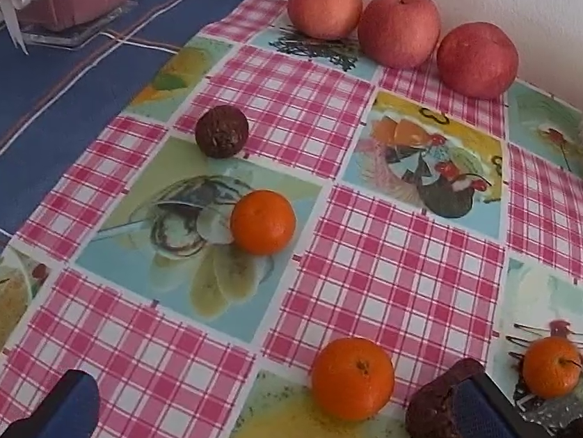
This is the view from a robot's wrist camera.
**How far is the orange seen at (351, 378) from where the picture was taken? Answer in a sentence.**
Looking through the camera, the orange seen at (351, 378) is about 17.7 cm away.

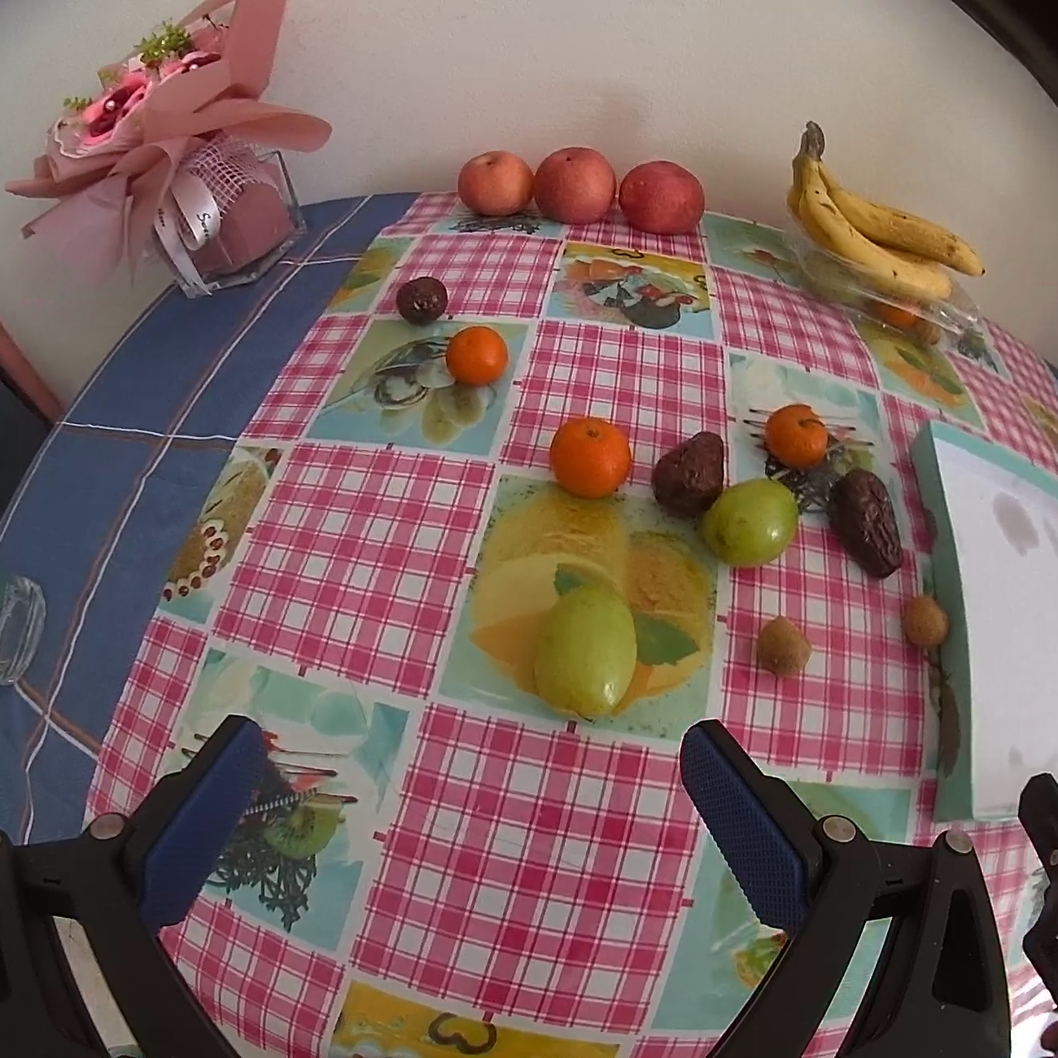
**How far is the green fruit seen at (585, 651) from where the picture was taken? Answer in a sentence.**
Looking through the camera, the green fruit seen at (585, 651) is about 17.5 cm away.

